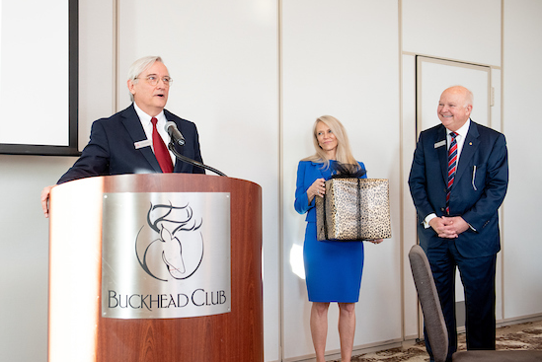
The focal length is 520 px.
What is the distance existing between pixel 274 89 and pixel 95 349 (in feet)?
8.99

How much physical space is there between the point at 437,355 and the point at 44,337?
223cm

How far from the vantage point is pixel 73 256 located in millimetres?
1648

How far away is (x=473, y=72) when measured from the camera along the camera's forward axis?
512 cm

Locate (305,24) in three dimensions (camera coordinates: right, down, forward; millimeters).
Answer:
(274, -1244, 4119)

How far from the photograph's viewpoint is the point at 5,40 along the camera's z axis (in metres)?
2.93

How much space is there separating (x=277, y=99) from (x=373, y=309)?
1.93m

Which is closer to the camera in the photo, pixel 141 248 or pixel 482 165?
pixel 141 248

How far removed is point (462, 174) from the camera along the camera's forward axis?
344 cm

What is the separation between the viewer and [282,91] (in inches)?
157

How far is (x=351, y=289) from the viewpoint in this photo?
336 cm

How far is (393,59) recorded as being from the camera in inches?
180

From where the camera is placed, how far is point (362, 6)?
14.5ft

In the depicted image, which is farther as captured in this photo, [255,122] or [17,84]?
[255,122]

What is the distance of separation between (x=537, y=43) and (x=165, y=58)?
167 inches

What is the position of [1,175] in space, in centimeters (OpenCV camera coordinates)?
(-157, -3, 300)

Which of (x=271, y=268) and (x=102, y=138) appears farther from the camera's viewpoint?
(x=271, y=268)

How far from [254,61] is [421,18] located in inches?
72.4

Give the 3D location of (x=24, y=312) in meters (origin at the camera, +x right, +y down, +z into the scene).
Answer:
(-1.45, 0.77, 3.02)

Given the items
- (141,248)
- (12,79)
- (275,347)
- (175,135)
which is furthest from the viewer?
(275,347)

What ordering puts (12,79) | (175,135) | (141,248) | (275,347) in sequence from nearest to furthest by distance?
(141,248), (175,135), (12,79), (275,347)

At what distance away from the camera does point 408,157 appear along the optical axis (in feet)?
15.3

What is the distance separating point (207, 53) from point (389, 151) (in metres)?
1.83
